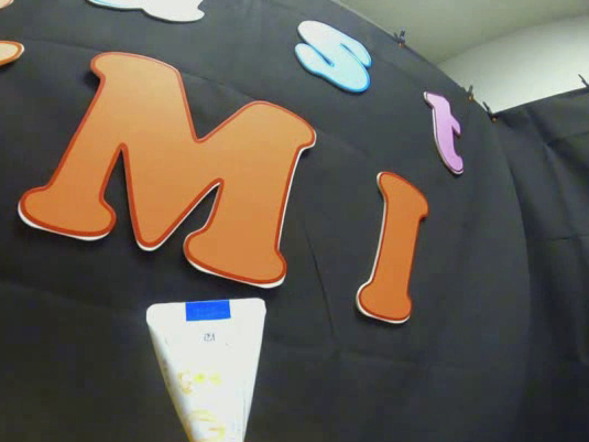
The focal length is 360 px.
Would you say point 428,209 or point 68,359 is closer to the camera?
point 68,359

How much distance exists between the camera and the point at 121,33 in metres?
0.48

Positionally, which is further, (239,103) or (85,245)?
(239,103)

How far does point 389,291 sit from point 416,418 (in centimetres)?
39.9

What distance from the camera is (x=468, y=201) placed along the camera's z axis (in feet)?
3.23

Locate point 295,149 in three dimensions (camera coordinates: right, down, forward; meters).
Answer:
(0.006, -0.144, 0.614)

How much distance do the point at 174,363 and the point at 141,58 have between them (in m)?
0.56

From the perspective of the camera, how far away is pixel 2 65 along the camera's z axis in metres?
0.35

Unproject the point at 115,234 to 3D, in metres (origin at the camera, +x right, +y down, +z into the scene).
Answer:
(-0.228, 0.012, 0.411)

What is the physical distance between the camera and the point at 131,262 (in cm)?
41.6

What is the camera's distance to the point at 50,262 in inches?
13.91

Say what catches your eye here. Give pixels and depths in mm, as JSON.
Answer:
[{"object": "toothpaste", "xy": [208, 381], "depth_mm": 98}]

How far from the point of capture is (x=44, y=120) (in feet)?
1.25

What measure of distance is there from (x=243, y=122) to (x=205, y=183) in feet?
0.48

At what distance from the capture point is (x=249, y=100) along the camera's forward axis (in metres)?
0.58

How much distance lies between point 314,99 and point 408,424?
85.6cm

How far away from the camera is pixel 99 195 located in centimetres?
40.7

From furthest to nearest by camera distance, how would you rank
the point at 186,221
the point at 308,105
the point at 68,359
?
1. the point at 308,105
2. the point at 186,221
3. the point at 68,359
